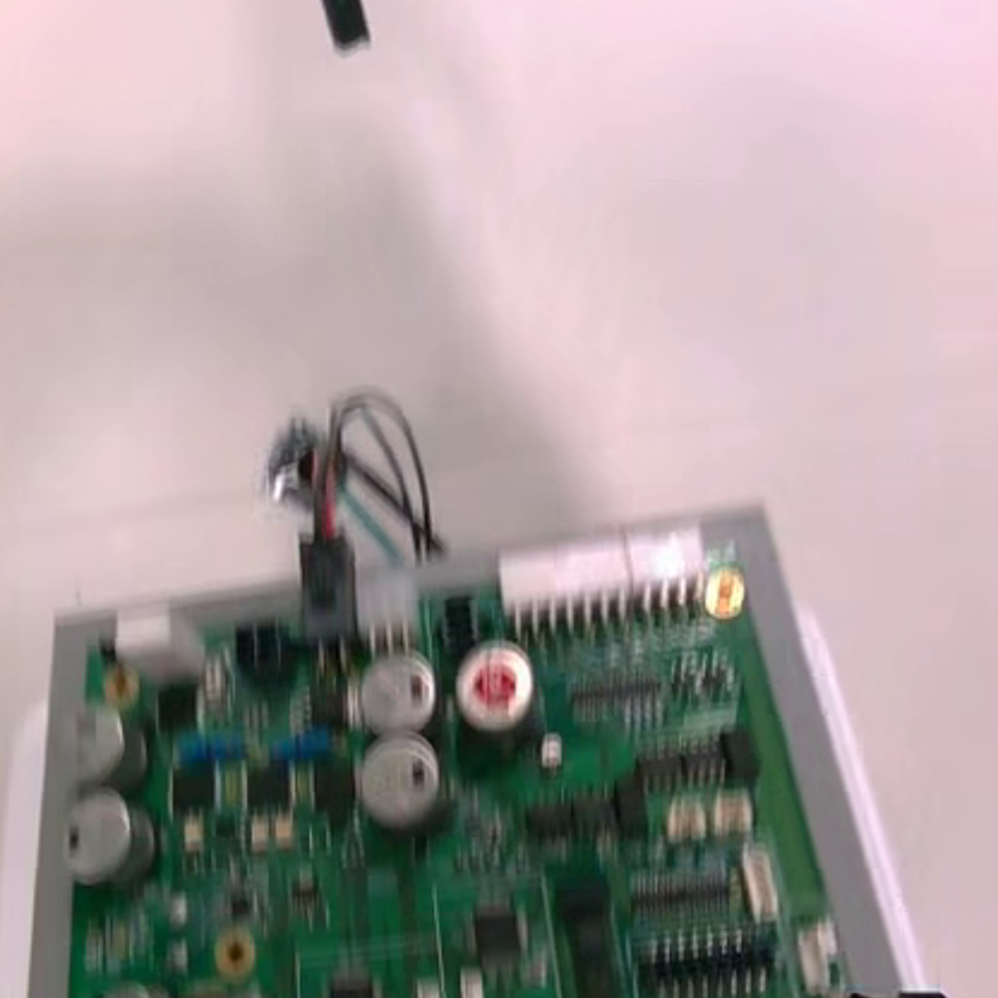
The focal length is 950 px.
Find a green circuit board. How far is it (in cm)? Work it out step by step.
Pixel: (627, 948)
Opposite edges: (73, 951), (821, 884)
Size in pixels = √((821 - 73)² + (951 - 884)²) = 751 px
Actual size ≈ 16.9 cm
Depth = focal length · actual size / size in pixels = 950 · 16.9 / 751 = 21.4 cm
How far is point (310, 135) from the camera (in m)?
0.558
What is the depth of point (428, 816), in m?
0.217
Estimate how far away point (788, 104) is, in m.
0.506
